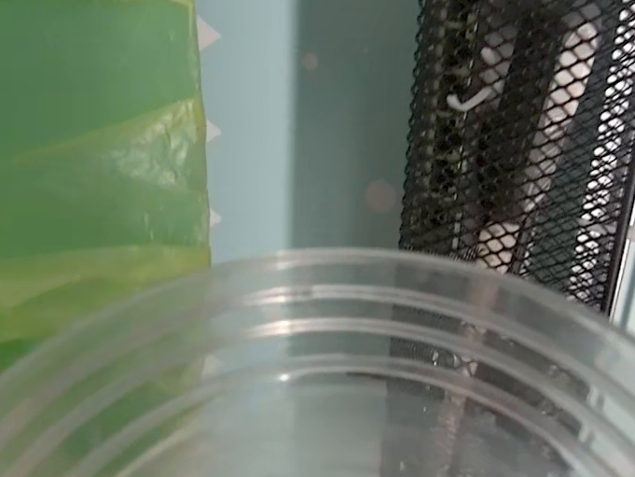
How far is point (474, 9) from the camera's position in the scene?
0.232 metres

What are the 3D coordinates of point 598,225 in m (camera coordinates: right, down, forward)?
(0.101, -0.003, 0.225)

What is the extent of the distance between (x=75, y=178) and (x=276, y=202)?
27.1 centimetres

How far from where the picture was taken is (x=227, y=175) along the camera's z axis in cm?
48.0

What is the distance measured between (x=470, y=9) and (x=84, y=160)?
14.2 centimetres

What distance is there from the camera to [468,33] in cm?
23.5

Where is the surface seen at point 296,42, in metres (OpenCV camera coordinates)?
(-0.015, -0.121, 0.443)

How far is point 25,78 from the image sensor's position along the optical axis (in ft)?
0.661

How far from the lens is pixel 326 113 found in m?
0.448

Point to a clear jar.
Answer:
[413,369]

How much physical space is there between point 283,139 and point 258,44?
6.2cm

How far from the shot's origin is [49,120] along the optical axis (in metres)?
0.204

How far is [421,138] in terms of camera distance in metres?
0.251

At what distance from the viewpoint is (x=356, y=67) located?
0.435 meters

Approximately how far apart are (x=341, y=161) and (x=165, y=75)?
0.256 metres
